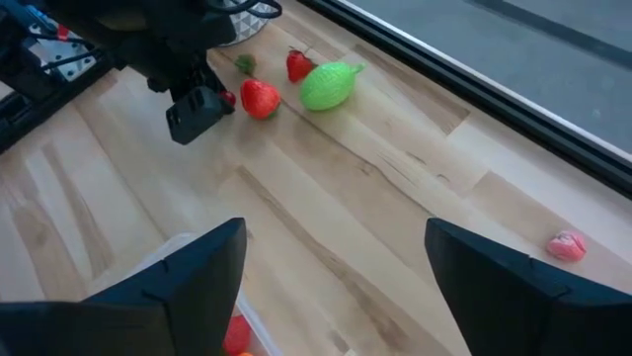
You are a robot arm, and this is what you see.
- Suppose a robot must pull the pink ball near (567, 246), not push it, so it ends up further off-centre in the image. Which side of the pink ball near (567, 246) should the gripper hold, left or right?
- Right
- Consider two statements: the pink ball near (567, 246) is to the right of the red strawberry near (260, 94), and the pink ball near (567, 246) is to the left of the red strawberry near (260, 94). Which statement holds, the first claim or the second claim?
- The first claim
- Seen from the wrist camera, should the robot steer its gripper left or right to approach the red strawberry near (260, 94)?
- Left
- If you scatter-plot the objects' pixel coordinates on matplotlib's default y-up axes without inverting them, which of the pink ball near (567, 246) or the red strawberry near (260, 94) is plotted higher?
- The pink ball
